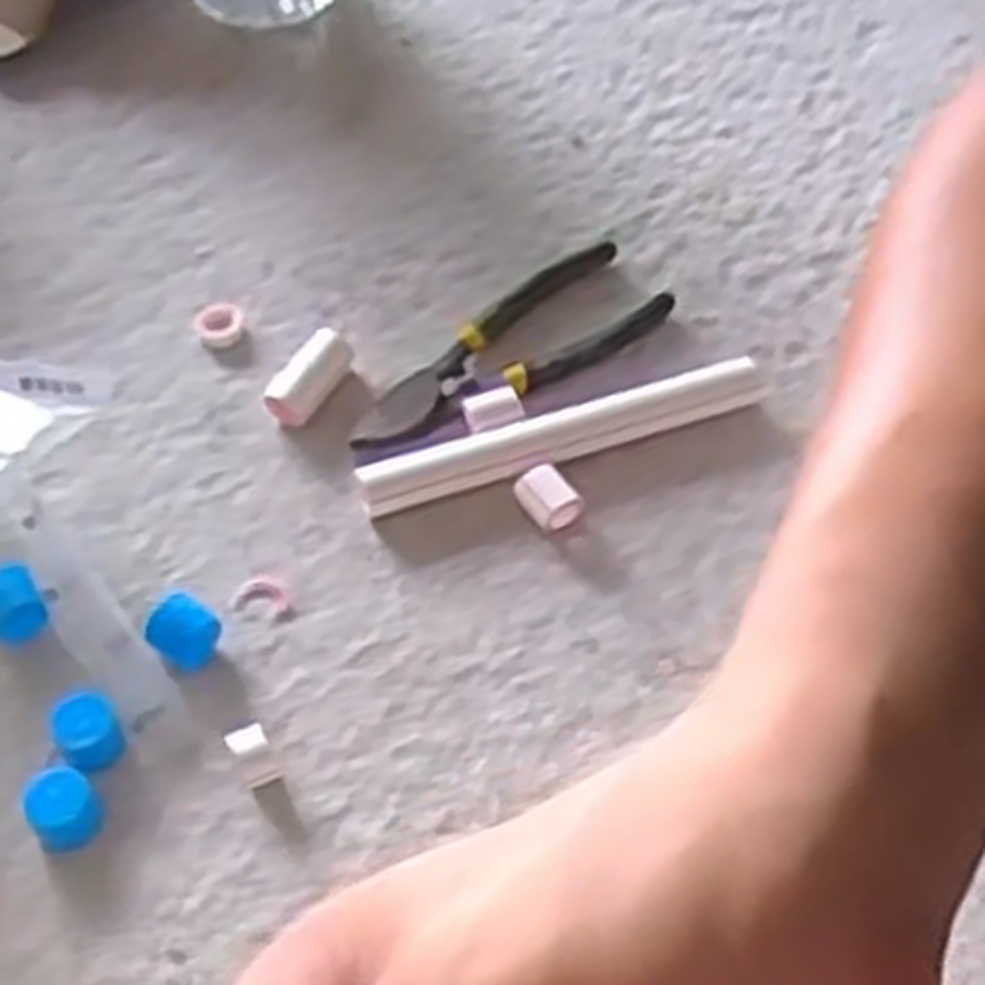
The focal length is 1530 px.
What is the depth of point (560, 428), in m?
0.635
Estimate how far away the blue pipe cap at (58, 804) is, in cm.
53.8
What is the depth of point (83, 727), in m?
0.549
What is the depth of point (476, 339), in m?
0.663
